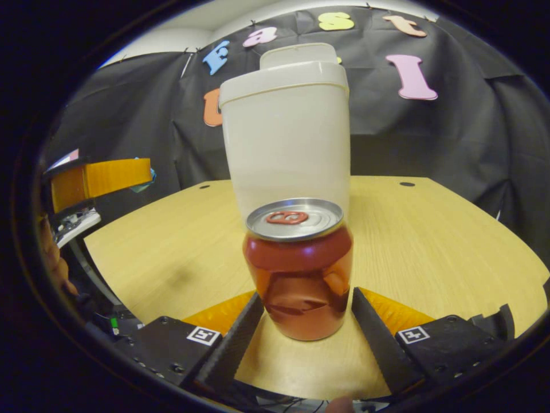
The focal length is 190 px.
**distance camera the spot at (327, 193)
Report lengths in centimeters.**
It's 25.6 centimeters away.

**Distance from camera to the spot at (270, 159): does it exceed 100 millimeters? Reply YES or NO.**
YES.

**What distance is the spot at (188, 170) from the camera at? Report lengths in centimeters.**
Estimated at 105.1 centimeters.

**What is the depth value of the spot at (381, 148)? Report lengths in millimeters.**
Maybe 577 millimeters.

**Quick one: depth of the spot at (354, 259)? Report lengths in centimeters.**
The depth is 20.9 centimeters.

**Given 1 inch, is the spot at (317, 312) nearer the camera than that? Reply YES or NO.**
NO.

